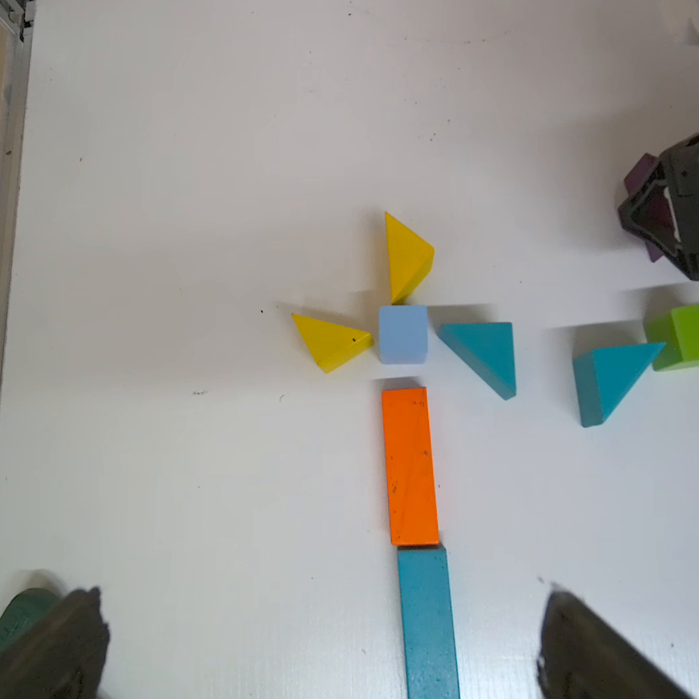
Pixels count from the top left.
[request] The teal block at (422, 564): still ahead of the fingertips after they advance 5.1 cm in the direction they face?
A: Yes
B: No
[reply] A
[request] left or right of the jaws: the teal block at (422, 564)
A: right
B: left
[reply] A
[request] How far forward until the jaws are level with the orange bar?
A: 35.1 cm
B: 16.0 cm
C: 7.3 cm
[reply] B
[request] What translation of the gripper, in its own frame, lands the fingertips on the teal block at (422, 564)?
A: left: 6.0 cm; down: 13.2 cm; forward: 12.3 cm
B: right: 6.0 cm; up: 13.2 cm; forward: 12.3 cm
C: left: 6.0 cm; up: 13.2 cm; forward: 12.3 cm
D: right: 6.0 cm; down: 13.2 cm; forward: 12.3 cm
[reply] D
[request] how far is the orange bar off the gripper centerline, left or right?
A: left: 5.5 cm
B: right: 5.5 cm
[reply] B
